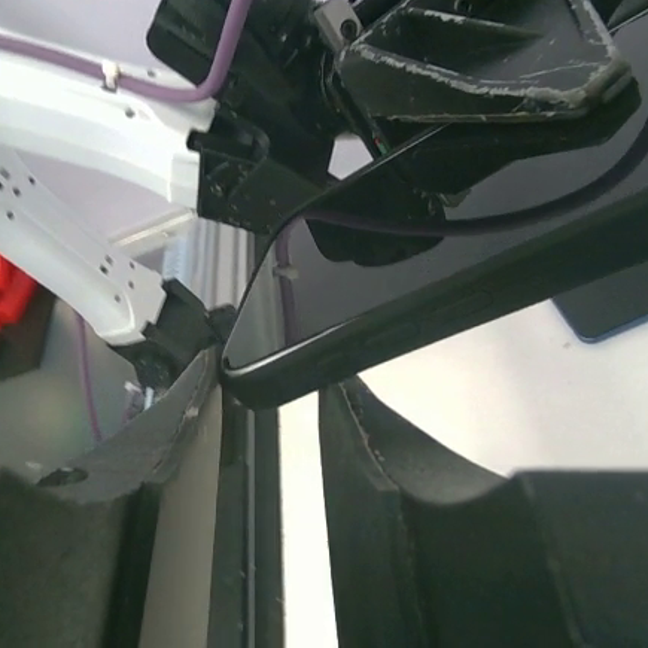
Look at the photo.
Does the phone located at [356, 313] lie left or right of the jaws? Easy: right.
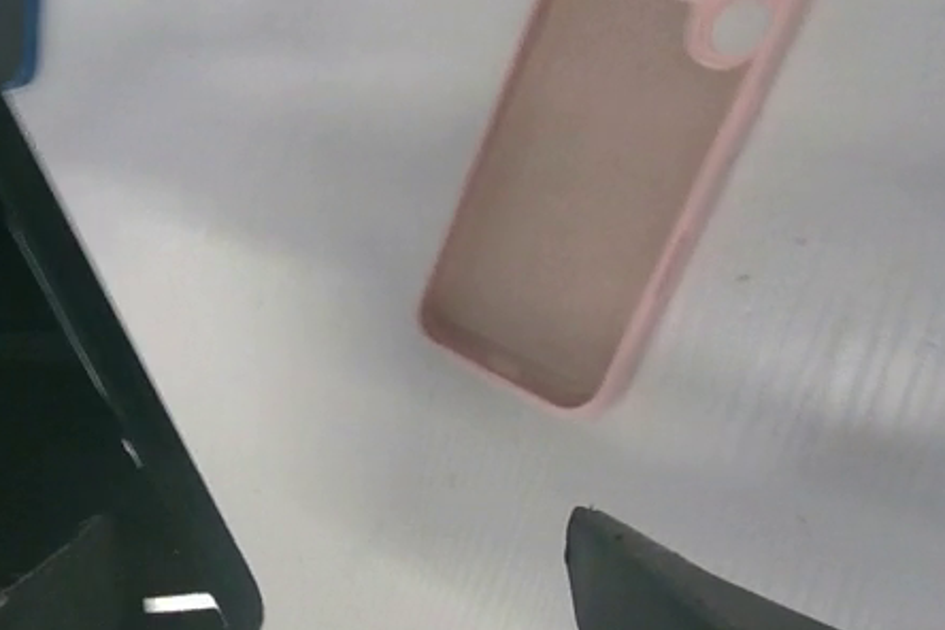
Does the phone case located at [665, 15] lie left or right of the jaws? Easy: right.
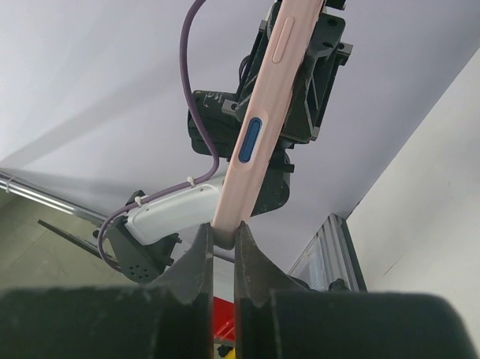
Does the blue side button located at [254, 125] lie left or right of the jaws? Easy: right.
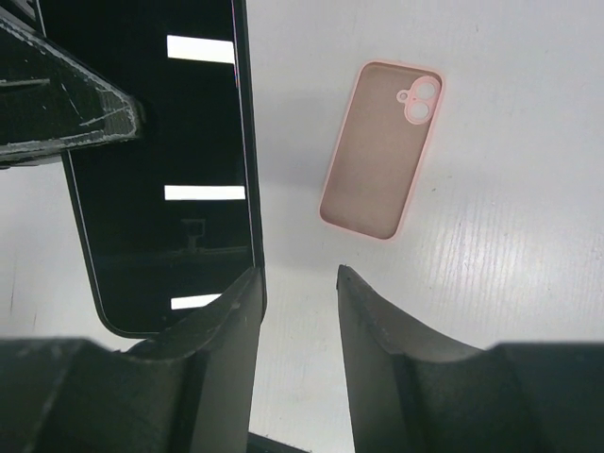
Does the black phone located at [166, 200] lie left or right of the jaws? Easy: left.
